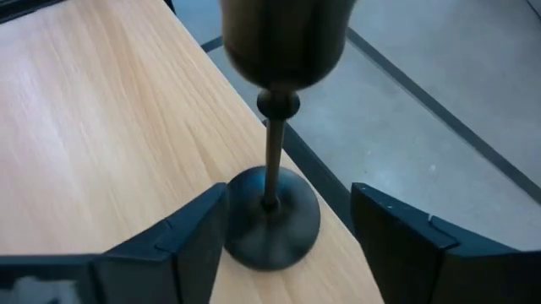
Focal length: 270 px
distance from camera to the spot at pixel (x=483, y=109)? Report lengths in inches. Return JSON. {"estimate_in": 55.1}
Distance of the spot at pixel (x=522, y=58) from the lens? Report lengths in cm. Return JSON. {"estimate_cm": 156.3}
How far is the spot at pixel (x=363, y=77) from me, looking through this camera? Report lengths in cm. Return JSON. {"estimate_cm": 148.8}
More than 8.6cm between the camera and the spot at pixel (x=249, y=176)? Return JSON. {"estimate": true}
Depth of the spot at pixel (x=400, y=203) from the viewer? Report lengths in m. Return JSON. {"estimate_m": 0.087}
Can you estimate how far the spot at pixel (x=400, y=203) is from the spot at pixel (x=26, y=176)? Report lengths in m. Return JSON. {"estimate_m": 0.243}
